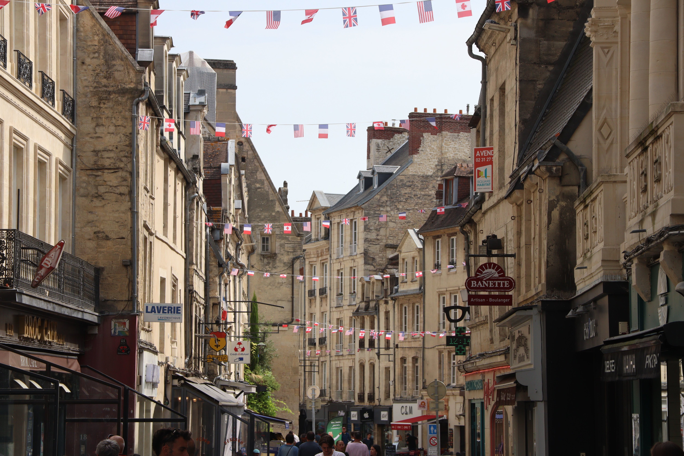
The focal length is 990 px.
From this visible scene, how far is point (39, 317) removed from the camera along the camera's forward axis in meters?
15.0

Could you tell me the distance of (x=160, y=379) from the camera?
73.0 ft

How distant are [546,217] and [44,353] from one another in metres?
8.10

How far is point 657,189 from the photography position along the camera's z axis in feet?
28.7

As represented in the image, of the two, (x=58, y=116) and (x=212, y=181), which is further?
(x=212, y=181)

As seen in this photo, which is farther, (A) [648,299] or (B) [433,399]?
(B) [433,399]

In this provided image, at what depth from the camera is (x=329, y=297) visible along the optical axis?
60281mm

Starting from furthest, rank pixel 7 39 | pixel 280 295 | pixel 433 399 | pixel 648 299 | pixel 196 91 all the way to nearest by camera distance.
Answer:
pixel 280 295 > pixel 196 91 > pixel 433 399 > pixel 7 39 > pixel 648 299

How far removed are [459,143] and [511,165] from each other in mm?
35573

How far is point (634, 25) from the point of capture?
1017 cm

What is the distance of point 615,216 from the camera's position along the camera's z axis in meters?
11.6

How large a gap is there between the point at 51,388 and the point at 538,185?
8.95 m

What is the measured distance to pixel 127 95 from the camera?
19.2 m

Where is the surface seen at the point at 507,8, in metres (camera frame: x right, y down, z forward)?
(2.79, -3.69, 16.69)

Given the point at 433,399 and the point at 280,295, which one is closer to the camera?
the point at 433,399

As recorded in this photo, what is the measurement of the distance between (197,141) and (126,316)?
1233cm

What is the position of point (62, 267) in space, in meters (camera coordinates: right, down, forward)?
(-4.54, 0.65, 16.09)

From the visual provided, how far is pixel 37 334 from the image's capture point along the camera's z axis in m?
14.9

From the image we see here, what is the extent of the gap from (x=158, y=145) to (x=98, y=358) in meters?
5.84

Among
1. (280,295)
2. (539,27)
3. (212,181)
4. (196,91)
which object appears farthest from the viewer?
(280,295)

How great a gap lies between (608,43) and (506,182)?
22.3ft

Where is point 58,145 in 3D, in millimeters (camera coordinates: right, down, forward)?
(-5036, -1466, 17625)

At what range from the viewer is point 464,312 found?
19797 millimetres
